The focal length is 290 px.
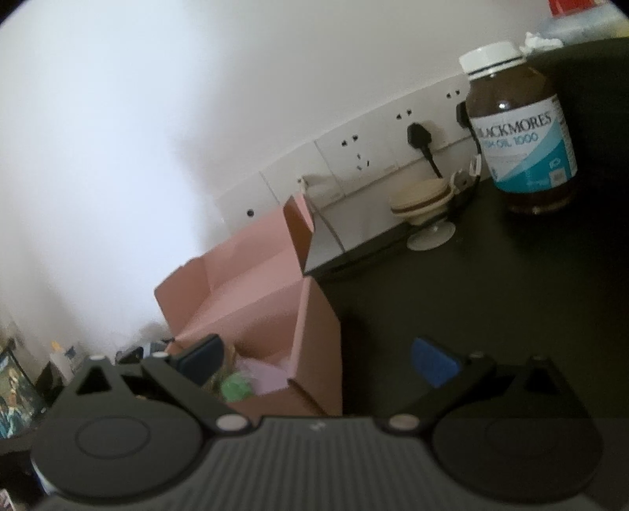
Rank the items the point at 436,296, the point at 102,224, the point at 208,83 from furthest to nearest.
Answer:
the point at 102,224 → the point at 208,83 → the point at 436,296

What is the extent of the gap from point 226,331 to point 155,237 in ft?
0.869

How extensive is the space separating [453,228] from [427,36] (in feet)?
0.931

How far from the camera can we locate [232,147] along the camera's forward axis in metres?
0.368

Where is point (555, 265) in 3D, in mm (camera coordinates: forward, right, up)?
(159, 174, 2)

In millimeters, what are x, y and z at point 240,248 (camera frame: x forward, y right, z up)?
(366, -98, 25)

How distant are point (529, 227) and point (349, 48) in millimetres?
312

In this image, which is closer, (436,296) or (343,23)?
(436,296)

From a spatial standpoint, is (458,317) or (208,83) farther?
(208,83)

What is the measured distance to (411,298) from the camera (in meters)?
0.233

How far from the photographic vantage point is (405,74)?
31.7 centimetres

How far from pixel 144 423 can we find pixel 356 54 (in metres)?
0.424

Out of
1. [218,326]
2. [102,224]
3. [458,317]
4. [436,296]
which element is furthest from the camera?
[102,224]

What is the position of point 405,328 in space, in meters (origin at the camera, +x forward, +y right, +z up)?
(0.206, 0.066, -0.045)

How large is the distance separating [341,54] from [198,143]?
235mm

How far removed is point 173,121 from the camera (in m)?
0.352

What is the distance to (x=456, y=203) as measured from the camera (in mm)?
320

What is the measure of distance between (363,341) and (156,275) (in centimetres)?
39.3

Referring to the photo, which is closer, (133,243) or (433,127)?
(433,127)

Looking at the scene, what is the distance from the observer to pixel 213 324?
261 millimetres

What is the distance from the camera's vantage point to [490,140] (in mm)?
204

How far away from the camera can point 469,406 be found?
59mm

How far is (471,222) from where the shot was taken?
0.280 meters
